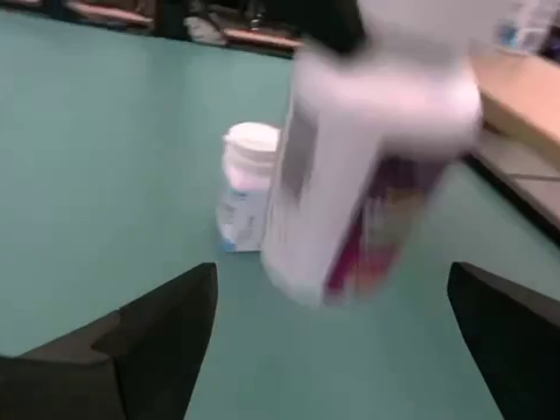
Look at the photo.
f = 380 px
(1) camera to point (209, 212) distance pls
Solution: 12.0 inches
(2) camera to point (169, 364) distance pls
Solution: 3.0 inches
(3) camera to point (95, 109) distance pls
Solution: 15.4 inches
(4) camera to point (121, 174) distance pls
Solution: 12.6 inches
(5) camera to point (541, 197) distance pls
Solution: 15.8 inches
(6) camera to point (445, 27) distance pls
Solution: 4.0 inches
